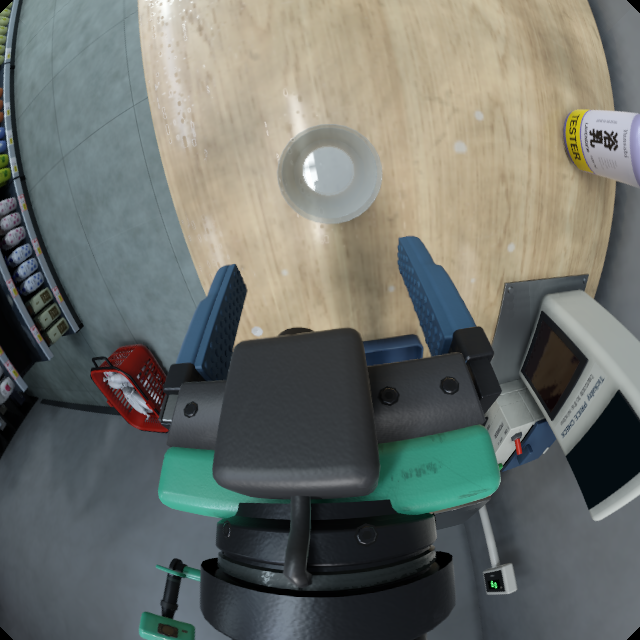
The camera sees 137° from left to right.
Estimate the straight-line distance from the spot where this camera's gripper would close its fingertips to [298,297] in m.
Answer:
0.186

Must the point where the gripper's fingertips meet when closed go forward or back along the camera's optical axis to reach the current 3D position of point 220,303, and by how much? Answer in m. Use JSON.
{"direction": "back", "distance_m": 0.022}

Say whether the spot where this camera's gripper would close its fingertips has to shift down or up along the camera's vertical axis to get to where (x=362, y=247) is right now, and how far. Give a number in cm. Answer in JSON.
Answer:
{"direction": "up", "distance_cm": 5.0}

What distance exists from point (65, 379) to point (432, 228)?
330.3 centimetres

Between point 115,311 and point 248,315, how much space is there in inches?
63.71

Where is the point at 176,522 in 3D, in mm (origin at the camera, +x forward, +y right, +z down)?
(1115, -861, 1215)

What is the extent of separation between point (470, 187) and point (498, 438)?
38.8 cm

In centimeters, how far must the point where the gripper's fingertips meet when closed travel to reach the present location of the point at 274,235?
16.3

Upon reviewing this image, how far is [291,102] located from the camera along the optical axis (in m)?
0.192

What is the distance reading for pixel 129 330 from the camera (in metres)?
1.456

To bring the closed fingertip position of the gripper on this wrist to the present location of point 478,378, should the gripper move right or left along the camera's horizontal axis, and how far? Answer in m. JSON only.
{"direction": "right", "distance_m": 0.044}

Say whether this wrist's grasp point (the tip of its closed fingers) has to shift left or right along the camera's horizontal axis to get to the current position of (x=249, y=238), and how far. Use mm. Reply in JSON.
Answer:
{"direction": "left", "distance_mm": 75}

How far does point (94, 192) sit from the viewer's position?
0.955m

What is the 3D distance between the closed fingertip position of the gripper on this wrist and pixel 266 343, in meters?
0.083

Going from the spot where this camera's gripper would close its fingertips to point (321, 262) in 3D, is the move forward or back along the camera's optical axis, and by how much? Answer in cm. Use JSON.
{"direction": "forward", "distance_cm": 16.0}

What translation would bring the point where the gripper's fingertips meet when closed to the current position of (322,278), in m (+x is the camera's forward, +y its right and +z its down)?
(0.171, 0.004, -0.019)

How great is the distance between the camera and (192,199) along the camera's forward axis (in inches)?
9.61

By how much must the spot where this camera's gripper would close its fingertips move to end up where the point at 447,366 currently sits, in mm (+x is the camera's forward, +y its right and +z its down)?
(-67, 31, 38)

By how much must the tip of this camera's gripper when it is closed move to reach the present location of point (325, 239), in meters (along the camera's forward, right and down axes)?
(0.146, 0.007, -0.057)

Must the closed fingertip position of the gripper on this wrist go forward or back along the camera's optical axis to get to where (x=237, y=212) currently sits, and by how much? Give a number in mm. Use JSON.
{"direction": "forward", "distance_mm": 129}
